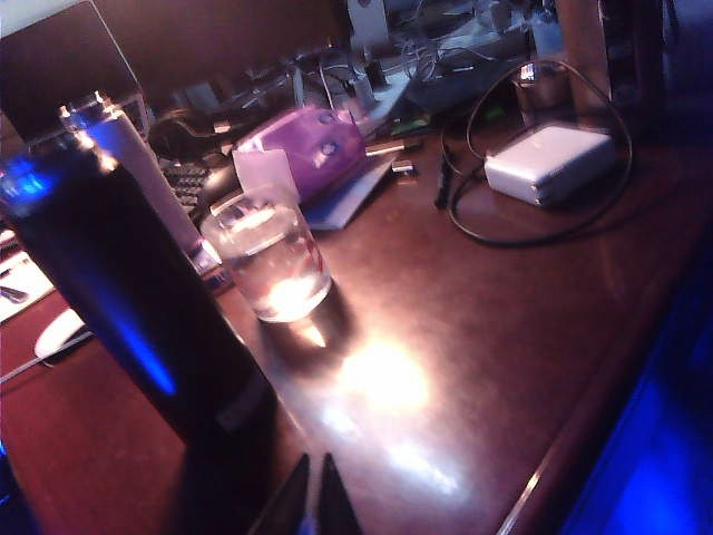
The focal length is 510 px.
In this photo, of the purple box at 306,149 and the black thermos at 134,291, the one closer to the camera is the black thermos.
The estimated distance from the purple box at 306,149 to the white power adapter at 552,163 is 0.276 meters.
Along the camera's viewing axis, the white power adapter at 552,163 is 0.408 meters out.
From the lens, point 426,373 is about 0.307 meters away.
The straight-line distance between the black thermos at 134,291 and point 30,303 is 0.544 meters.
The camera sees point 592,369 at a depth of 0.265 meters.
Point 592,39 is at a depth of 0.420 meters.
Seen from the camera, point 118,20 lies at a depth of 1.019 meters.
